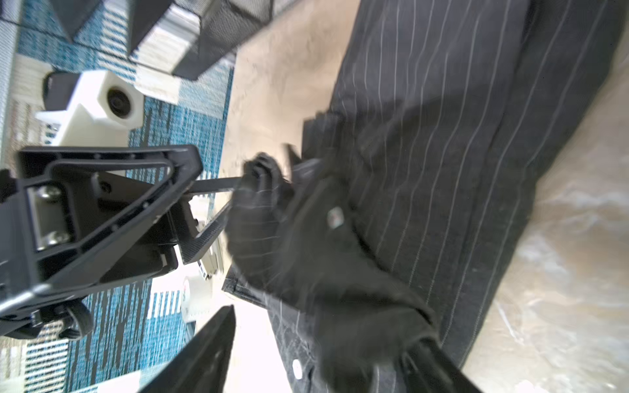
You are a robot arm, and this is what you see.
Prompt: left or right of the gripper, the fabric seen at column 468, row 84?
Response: right

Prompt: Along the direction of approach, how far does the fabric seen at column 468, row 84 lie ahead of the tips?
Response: 0.083 m

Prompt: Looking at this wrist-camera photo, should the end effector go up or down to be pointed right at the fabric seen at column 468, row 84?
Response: up

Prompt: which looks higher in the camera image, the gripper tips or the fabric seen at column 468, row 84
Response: the fabric seen at column 468, row 84

